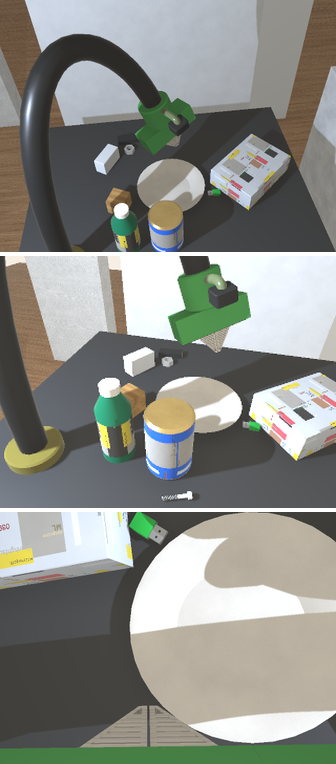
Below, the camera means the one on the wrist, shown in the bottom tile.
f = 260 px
The range from the camera to the box at (21, 518) is 0.184 meters.
The actual distance between the box at (21, 518) and the plug at (148, 528) is close to 0.097 meters.
The camera sees the plug at (148, 528) at a depth of 0.214 meters.
Seen from the camera, of the point at (234, 716) and the point at (89, 732) the further one is the point at (89, 732).
The distance between the lens and the plate at (252, 627) is 0.214 meters.
As the crow flies, the point at (89, 732) to the plate at (252, 627) is 0.181 meters.
